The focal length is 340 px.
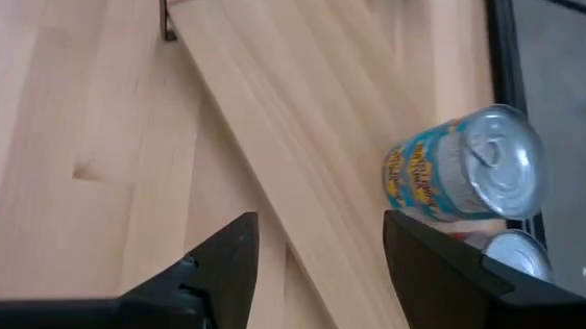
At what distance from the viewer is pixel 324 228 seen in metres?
0.296

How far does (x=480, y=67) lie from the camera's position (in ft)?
1.529

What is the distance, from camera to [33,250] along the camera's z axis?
0.839ft

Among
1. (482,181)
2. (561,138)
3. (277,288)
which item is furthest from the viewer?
(561,138)

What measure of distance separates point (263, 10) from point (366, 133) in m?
0.152

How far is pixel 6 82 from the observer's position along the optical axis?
0.895 ft

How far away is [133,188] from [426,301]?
0.884 feet

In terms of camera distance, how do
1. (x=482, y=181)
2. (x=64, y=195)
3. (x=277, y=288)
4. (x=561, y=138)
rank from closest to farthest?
(x=482, y=181), (x=64, y=195), (x=277, y=288), (x=561, y=138)

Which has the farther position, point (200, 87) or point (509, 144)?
point (200, 87)

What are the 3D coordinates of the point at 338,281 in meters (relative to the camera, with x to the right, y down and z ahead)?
(0.039, 0.100, 0.290)

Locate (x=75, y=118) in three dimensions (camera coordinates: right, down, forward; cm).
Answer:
(-18.5, -4.0, 28.5)

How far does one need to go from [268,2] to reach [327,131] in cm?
13.6

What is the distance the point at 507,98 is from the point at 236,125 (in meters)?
0.372

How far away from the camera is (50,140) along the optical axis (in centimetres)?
27.5

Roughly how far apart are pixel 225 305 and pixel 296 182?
0.752 feet

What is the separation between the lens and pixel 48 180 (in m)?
0.269

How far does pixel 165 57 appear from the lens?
12.72 inches

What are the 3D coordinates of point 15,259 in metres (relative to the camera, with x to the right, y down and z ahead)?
(-0.210, 0.072, 0.251)

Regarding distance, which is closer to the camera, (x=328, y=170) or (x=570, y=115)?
(x=328, y=170)

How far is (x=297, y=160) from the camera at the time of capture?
30.0 centimetres

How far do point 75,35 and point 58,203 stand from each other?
0.150 m

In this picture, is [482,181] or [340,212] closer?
[482,181]

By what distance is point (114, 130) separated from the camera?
29.4 cm
